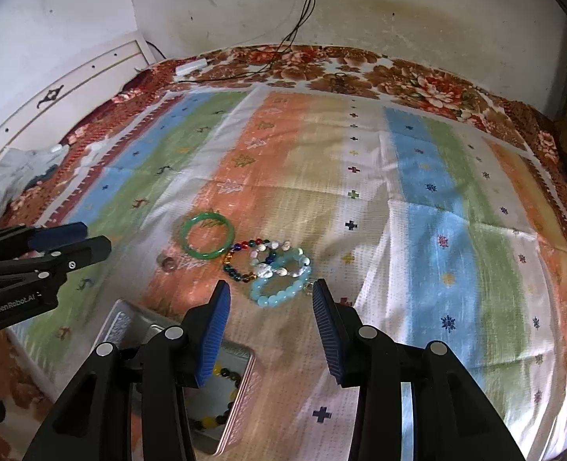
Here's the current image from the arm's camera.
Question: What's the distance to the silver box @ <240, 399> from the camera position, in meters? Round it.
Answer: approximately 0.13 m

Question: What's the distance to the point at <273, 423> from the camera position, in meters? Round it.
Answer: approximately 0.17 m

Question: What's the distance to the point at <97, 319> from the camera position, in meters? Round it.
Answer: approximately 0.22 m

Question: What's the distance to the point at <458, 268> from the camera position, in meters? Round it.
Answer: approximately 0.26 m

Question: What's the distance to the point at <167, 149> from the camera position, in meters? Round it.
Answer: approximately 0.45 m

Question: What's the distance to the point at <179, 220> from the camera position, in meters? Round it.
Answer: approximately 0.33 m

